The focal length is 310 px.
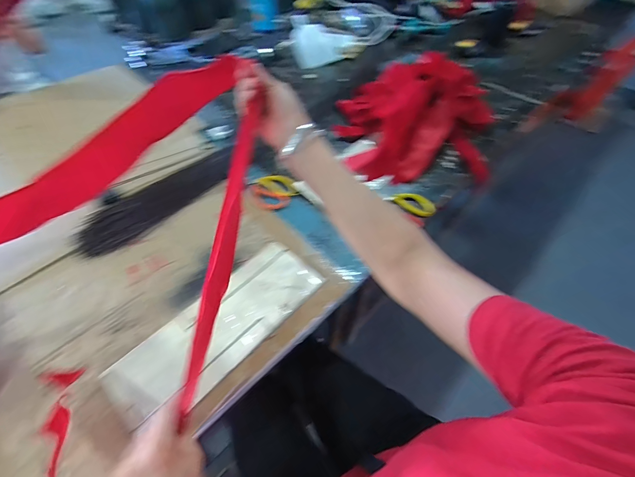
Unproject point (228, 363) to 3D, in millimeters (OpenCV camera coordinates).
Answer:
(-145, 204, 497)

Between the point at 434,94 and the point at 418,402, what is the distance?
94.5 cm

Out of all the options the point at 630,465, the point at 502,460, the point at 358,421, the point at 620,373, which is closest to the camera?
the point at 630,465

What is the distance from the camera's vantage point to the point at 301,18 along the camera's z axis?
1.203 m

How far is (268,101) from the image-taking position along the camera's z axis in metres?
0.401

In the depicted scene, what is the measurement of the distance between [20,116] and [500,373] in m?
1.397

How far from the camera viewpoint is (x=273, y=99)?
0.403 m

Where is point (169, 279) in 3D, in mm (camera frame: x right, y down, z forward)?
(-279, 78, 577)

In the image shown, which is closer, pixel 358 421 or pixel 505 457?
pixel 505 457

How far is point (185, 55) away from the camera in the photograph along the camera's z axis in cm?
114.3

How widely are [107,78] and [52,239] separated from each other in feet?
2.592

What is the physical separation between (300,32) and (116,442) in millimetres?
1309

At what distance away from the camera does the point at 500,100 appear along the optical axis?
1095 millimetres

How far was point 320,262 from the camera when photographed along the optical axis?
63.1 cm

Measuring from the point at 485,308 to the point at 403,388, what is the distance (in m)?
0.889

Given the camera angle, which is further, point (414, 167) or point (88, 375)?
point (414, 167)

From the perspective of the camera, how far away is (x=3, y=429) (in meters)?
0.438

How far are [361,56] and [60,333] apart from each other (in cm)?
120.1

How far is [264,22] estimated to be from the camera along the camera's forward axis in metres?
1.300

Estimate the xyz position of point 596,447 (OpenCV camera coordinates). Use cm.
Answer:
(17.0, 12.7, 18.6)

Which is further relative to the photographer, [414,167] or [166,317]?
[414,167]

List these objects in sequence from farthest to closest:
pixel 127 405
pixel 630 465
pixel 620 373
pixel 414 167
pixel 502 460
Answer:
pixel 414 167 → pixel 127 405 → pixel 502 460 → pixel 620 373 → pixel 630 465

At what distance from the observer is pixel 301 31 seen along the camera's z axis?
1155mm
